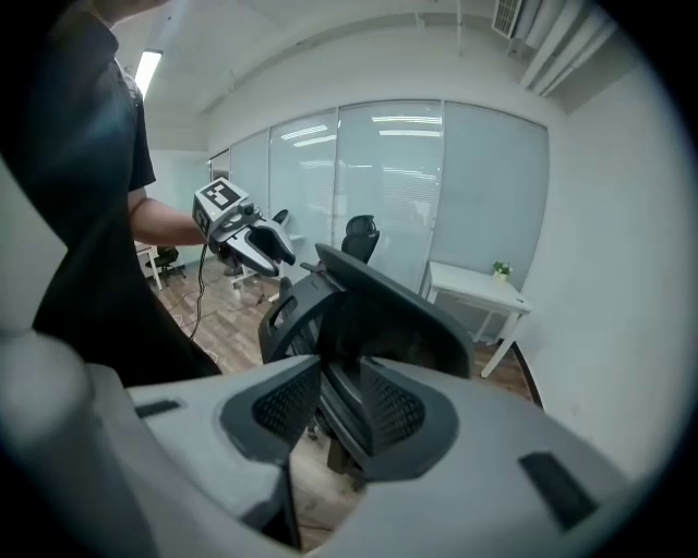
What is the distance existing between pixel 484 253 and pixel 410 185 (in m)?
1.02

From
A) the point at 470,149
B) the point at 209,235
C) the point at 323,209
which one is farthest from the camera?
the point at 323,209

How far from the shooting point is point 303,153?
1710 mm

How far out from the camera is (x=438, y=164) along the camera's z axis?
4.164 ft

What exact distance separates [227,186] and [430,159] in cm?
174.3

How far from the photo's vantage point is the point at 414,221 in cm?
156.8

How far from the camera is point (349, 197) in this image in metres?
1.73

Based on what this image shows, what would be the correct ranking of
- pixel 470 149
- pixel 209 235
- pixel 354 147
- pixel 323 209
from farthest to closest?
1. pixel 323 209
2. pixel 354 147
3. pixel 470 149
4. pixel 209 235

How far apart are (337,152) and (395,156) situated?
0.64 meters

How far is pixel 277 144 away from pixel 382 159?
1474 millimetres

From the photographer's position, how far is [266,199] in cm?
215.9

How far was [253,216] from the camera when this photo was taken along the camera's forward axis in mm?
274

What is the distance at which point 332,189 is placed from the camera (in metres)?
1.76

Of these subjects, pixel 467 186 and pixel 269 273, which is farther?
pixel 467 186

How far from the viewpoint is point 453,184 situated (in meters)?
1.29

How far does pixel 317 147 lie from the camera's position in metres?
1.63

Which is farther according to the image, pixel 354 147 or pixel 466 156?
pixel 354 147

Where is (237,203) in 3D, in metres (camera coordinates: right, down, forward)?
(-0.194, -0.130, 0.244)

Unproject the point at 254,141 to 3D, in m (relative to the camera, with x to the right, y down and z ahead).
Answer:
(-1.404, -2.057, 1.872)

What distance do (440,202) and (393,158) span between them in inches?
25.15

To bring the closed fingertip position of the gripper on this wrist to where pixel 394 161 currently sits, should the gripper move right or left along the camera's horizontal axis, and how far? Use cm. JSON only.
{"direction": "right", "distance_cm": 47.6}

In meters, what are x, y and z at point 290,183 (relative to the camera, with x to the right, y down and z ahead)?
(-0.745, -1.223, 1.929)

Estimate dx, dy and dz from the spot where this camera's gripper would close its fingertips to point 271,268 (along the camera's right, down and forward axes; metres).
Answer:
(-0.112, -0.066, 0.136)

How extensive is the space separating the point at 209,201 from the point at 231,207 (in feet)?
0.14

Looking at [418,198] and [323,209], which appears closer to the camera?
[418,198]

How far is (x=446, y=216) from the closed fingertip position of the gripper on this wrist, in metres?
1.77
